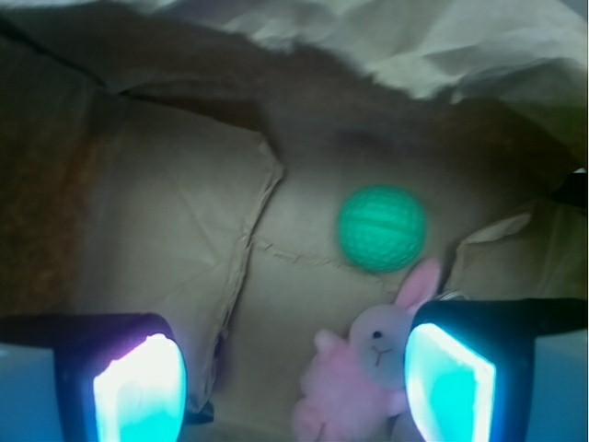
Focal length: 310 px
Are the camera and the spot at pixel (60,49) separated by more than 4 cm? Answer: yes
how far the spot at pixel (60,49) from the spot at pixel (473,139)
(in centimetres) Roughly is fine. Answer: 17
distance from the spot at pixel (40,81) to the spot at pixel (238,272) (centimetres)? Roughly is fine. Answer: 12
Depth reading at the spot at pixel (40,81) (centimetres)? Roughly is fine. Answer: 11
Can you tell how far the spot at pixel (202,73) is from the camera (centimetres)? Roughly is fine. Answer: 14
